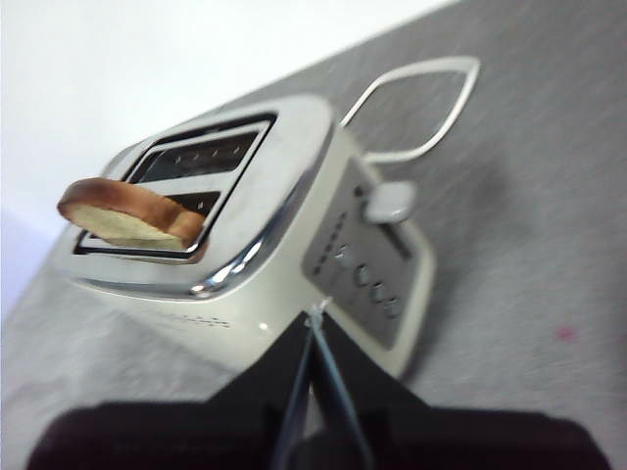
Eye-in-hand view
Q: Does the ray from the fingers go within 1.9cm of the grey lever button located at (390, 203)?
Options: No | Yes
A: No
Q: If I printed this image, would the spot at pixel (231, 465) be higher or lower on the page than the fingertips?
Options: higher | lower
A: lower
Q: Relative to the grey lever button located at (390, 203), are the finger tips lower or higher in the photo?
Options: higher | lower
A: lower
